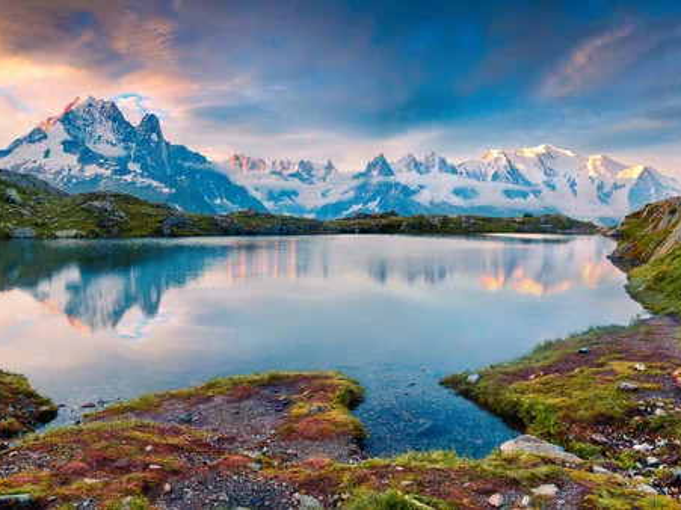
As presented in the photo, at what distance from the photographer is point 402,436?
27223 mm

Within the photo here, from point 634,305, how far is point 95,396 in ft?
219

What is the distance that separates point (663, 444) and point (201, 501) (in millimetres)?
21714

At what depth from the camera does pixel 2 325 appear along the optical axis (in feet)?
166

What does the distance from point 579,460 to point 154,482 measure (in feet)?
60.1

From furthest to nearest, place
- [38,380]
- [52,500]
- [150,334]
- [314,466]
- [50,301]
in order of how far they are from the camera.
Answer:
[50,301] → [150,334] → [38,380] → [314,466] → [52,500]

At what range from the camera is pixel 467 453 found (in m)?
24.9

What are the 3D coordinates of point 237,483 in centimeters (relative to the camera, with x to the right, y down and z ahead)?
(-424, 936, 1742)

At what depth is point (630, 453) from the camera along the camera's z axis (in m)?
21.6

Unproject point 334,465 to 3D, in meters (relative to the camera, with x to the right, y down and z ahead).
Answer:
(-0.31, 9.24, 18.91)

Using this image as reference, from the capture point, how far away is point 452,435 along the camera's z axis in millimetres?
27399

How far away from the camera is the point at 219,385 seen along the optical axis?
3403cm

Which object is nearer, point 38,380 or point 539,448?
point 539,448

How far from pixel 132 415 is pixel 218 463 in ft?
39.7

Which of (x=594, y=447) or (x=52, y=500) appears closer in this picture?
(x=52, y=500)

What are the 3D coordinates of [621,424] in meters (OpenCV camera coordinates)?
(15.42, 9.39, 24.74)

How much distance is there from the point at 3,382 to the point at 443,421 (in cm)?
3203

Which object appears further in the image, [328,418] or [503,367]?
[503,367]

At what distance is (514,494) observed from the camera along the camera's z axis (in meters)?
15.7

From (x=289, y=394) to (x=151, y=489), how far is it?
17.0m

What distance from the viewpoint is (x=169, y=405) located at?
30315 millimetres

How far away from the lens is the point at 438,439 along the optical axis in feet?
87.9

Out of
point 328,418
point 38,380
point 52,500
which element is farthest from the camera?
point 38,380
